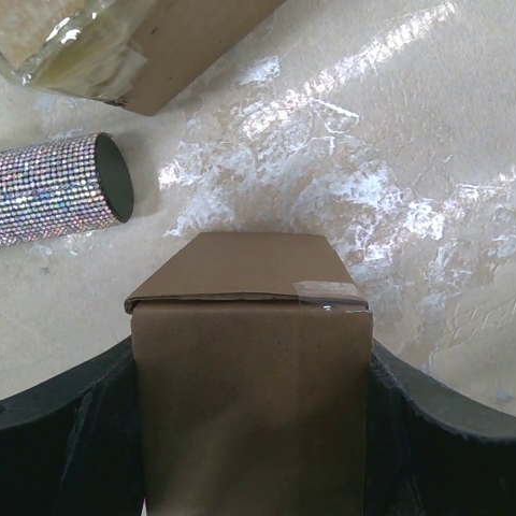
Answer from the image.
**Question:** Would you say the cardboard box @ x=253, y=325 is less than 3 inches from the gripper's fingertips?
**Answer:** Yep.

